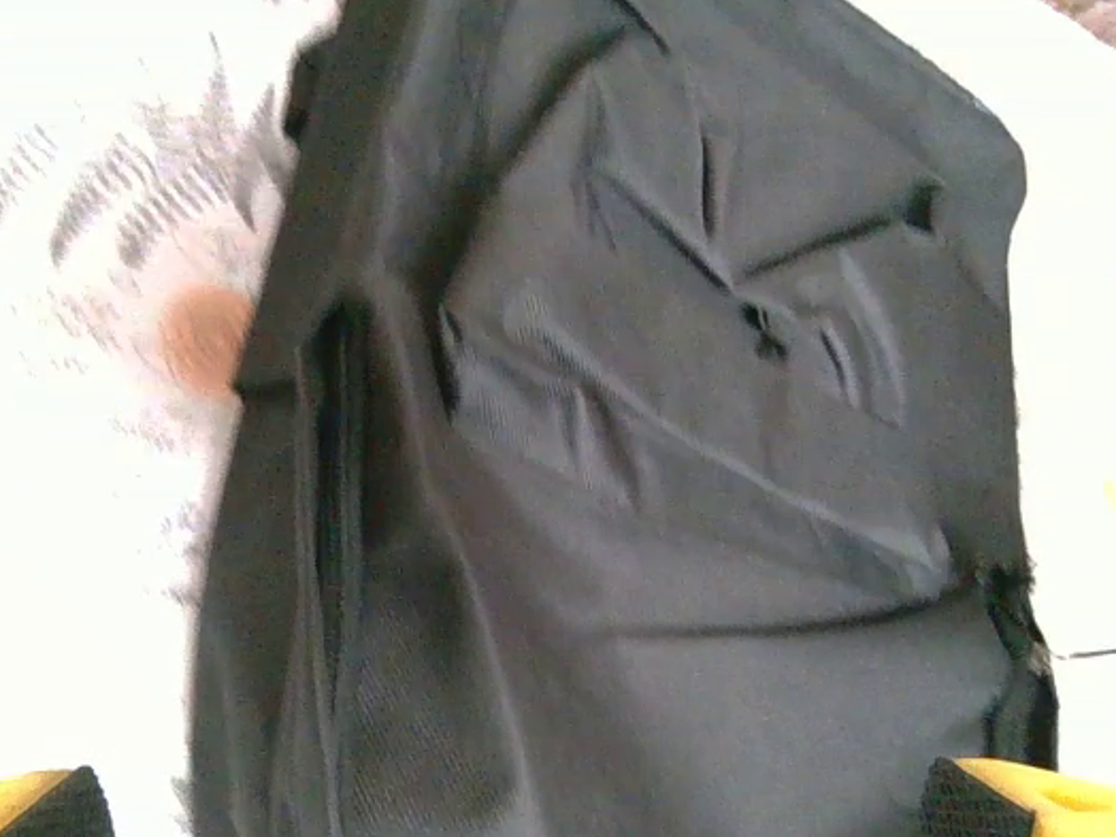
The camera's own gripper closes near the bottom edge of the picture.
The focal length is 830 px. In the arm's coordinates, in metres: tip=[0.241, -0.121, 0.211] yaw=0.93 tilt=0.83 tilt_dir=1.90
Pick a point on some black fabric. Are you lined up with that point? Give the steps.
Black fabric: pixel (614, 582)
Where the gripper would land if lowered vertically: (252, 740)
Error right in the image ≈ 0.100 m
Error up in the image ≈ 0.040 m
Image right, in the arm's axes = (cos(yaw), sin(yaw)) = (cos(0.93), sin(0.93)) = (0.598, 0.802)
Image up, in the arm's axes = (-sin(yaw), cos(yaw)) = (-0.802, 0.598)
Move = error right × image right + error up × image up = 0.100 × (0.598, 0.802) + 0.040 × (-0.802, 0.598) = (0.028, 0.104) m
New position = tip + move = (0.241, -0.121) + (0.028, 0.104) = (0.269, -0.017) m
Length of the move = √(0.028² + 0.104²) = 0.108 m
Lined up (within 0.02 m)? 0.108 ≥ 0.02, so no
